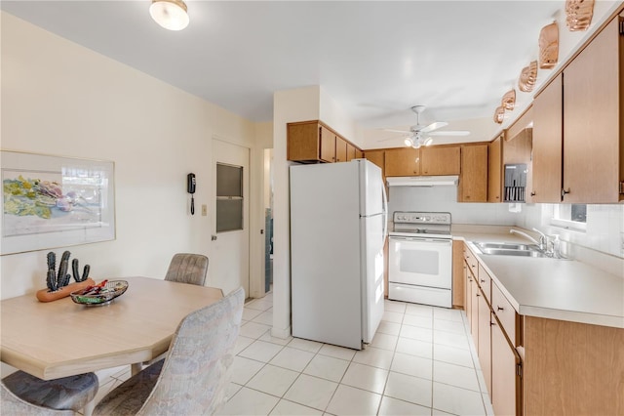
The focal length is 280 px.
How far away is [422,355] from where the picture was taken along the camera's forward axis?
2527 mm

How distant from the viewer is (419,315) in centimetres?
340

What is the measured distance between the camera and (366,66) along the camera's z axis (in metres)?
2.40

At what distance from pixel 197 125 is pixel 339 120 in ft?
5.40

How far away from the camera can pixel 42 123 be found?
1832 millimetres

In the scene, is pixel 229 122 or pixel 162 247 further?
pixel 229 122

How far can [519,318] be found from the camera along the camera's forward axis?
52.6 inches

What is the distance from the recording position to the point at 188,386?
113 centimetres

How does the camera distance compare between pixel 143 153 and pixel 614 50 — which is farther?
pixel 143 153

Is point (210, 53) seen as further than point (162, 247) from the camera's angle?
No

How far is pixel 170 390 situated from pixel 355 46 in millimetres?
2328

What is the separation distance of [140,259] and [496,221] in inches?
171

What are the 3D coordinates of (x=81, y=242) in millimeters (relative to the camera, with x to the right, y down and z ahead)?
(-1665, 250, 2021)

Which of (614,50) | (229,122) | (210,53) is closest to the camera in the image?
(614,50)

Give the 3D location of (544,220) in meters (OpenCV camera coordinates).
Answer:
(2.41, 0.13, 2.90)

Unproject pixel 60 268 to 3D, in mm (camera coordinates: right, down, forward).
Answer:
(-1545, 369, 1723)

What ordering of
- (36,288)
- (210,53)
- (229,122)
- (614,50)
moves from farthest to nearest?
(229,122), (210,53), (36,288), (614,50)

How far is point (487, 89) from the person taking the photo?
286 centimetres

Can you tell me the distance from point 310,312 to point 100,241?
6.25 feet

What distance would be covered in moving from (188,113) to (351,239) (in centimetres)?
213

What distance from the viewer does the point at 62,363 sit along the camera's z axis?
3.36 ft

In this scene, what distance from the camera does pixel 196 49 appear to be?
2.11 m

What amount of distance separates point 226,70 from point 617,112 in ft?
8.27
